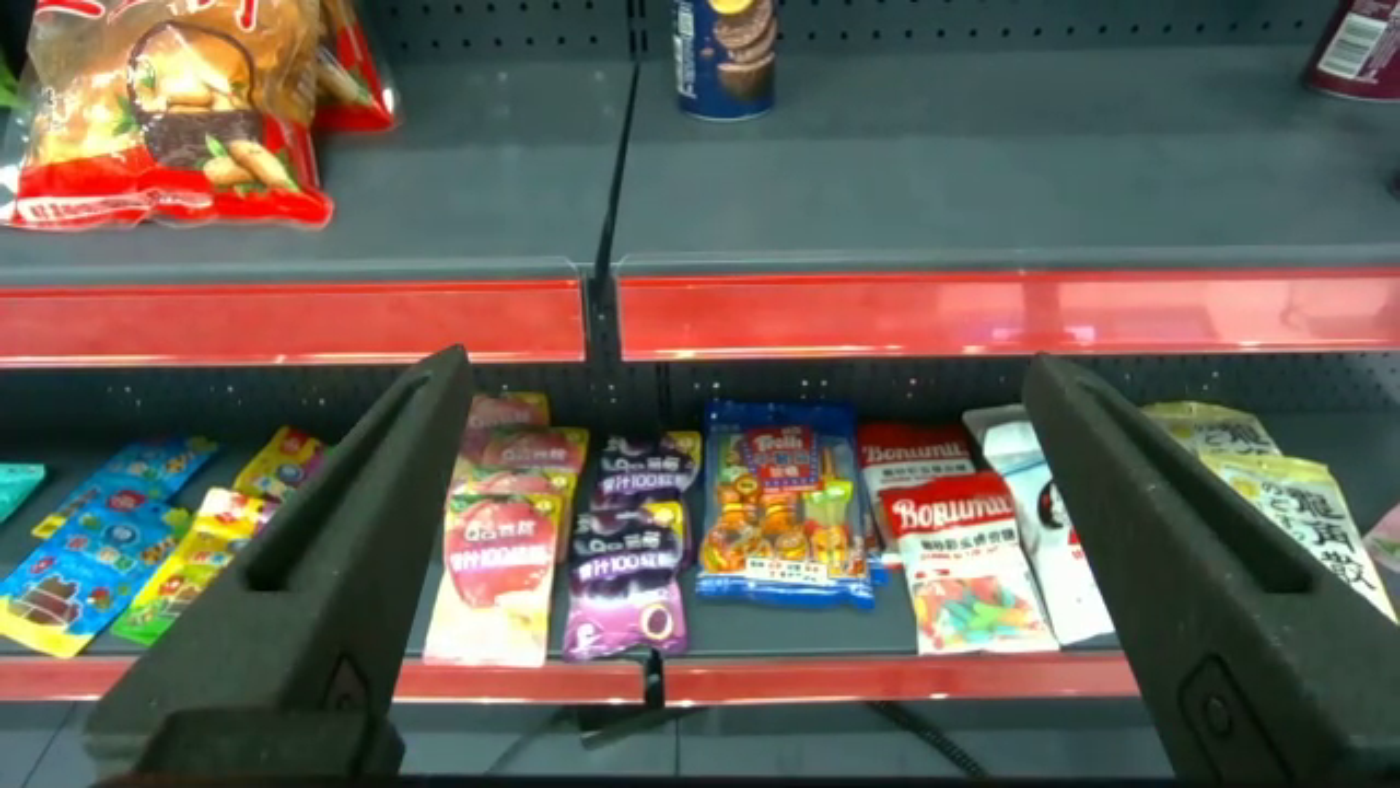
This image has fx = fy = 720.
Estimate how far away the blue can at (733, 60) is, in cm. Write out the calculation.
True size ≈ 6.2 cm
Edge pixels: (677, 60), (775, 60)
Apparent size = 775 - 677 = 98 px
Distance = focal length · true size / apparent size = 720 · 6.2 / 98 = 45.6 cm
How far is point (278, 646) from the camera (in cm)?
7.3
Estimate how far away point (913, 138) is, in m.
0.440
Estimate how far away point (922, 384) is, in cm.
78.8
